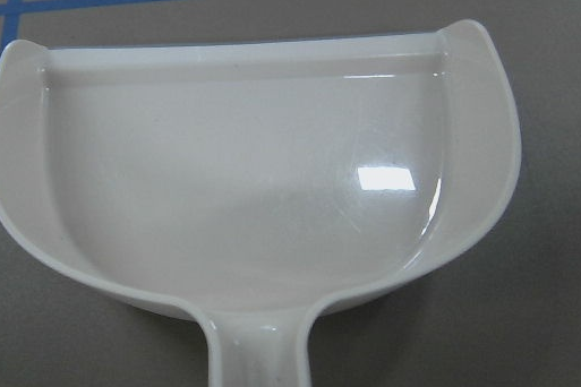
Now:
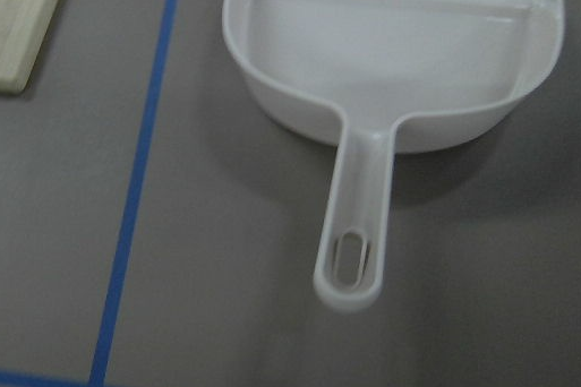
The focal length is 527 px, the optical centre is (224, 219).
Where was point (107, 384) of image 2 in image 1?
out of view
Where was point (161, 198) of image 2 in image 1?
out of view
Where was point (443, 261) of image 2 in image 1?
out of view
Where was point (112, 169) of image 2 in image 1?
out of view
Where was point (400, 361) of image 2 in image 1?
out of view
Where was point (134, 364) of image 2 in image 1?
out of view
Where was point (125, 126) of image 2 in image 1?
out of view
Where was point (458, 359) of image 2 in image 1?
out of view
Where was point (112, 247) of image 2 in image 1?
out of view
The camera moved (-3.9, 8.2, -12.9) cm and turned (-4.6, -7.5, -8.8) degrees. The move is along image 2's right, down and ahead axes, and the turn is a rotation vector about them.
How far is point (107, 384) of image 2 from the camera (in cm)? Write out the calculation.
Match in image 1: out of view, so can't triangulate
Depth by eye ≈ 33.5 cm
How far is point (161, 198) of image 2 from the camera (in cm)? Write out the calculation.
Match in image 1: out of view, so can't triangulate
Depth by eye ≈ 37.7 cm
